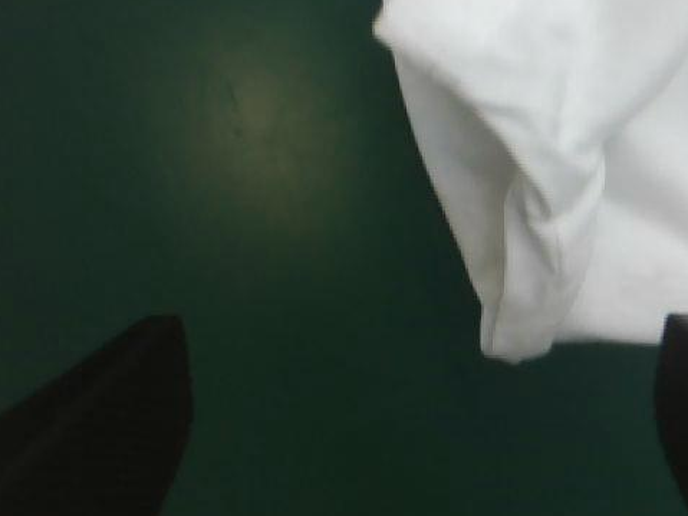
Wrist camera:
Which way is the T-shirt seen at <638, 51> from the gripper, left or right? Right.
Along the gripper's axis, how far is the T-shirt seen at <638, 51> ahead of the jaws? 4.0 cm.
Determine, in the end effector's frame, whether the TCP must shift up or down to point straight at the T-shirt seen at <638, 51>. Up.
